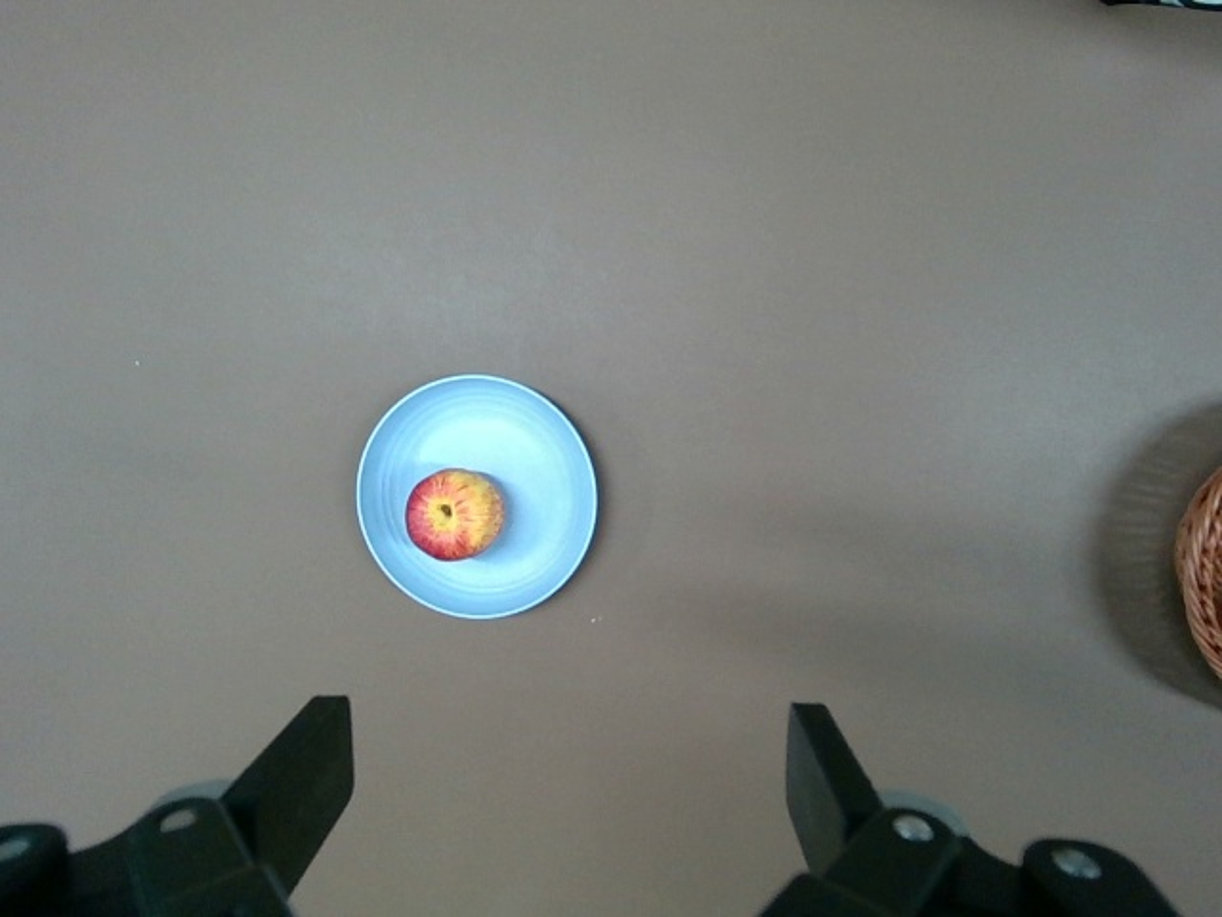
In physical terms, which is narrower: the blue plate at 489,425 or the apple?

The apple

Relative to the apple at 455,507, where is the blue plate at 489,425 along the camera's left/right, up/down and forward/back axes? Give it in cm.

Right: 1.7 centimeters; up: 6.5 centimeters; forward: 5.2 centimeters

